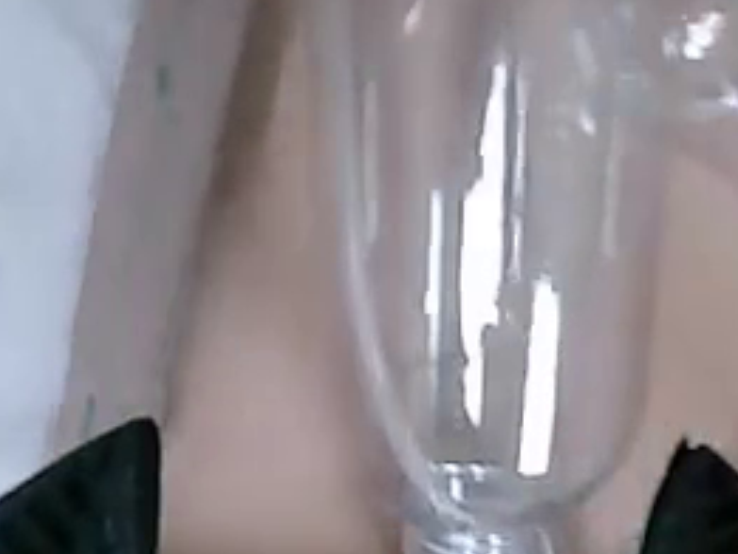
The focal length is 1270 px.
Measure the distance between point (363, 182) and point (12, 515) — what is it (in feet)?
0.236

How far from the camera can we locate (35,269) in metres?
0.173

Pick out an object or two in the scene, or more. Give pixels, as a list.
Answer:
- box wall [236, 80]
- clear bottle [487, 224]

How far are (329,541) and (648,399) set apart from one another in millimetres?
58

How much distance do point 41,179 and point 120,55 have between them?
0.020m

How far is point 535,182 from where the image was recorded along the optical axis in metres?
0.171

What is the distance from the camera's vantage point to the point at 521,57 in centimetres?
16.4

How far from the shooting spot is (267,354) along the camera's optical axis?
19.4 cm

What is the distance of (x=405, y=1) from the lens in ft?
0.522

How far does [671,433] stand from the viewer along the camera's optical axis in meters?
0.220

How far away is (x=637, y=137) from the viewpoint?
174mm

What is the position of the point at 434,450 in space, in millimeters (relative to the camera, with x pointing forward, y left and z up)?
(185, -9, -25)

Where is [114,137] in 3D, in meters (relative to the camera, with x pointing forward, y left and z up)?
(0.170, 0.034, 0.019)

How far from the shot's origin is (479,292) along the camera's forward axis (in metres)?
0.176
